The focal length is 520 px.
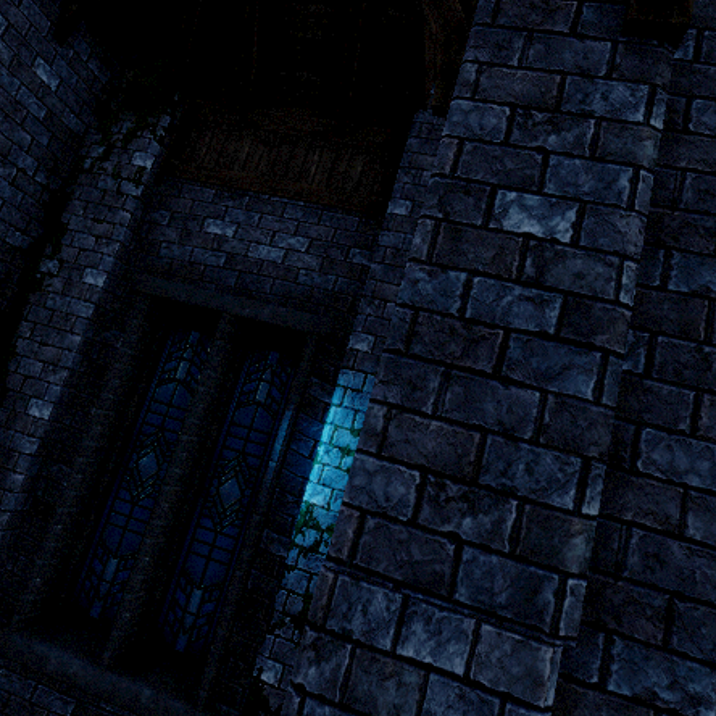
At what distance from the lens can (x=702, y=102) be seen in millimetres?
2255

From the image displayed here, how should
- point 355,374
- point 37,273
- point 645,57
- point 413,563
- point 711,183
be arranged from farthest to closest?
point 37,273 > point 355,374 > point 711,183 > point 645,57 > point 413,563

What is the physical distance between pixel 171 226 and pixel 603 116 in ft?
16.7

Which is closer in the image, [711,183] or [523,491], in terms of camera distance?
[523,491]

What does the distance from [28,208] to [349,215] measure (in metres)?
3.61

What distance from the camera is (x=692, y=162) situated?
2203mm

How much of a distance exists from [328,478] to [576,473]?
3312mm

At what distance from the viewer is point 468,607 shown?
5.55 ft

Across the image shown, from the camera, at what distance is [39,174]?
572 cm

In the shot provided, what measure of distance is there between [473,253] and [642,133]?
32.0 inches

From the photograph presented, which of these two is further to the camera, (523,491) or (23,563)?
(23,563)

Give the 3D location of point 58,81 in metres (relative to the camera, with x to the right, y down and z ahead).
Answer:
(-3.37, -3.12, 5.64)

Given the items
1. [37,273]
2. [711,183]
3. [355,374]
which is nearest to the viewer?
[711,183]

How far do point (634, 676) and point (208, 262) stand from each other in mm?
5226

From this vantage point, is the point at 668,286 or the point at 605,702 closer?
the point at 605,702

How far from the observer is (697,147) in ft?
7.26

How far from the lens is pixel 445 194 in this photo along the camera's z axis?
2.01 meters

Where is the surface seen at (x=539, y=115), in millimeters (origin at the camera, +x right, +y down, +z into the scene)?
(728, -978, 2029)

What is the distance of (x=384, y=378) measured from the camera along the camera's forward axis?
189 centimetres

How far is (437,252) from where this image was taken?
196 centimetres

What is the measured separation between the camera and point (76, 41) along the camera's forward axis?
18.8 feet

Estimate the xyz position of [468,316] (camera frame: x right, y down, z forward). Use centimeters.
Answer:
(41, -16, 189)

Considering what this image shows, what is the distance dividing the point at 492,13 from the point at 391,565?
89.1 inches
